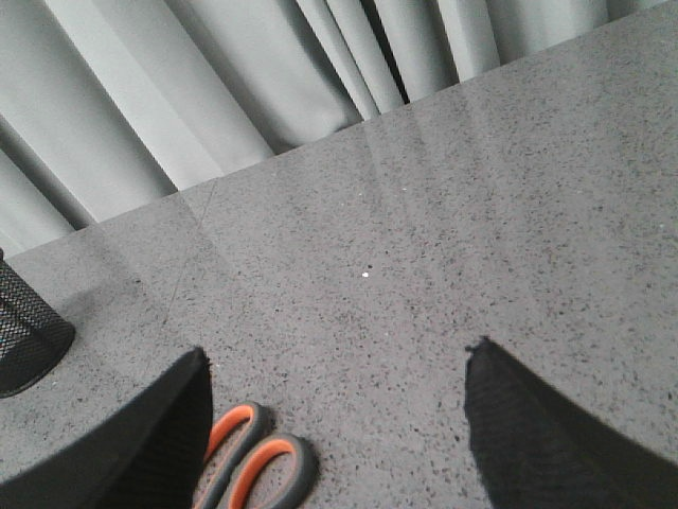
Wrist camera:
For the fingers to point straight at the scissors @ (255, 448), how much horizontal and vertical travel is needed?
45 millimetres to the left and 129 millimetres down should do it.
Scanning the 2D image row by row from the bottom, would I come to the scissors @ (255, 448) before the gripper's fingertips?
Yes.
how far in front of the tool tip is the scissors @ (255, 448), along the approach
125 millimetres ahead.
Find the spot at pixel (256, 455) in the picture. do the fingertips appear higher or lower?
The fingertips are higher in the picture.
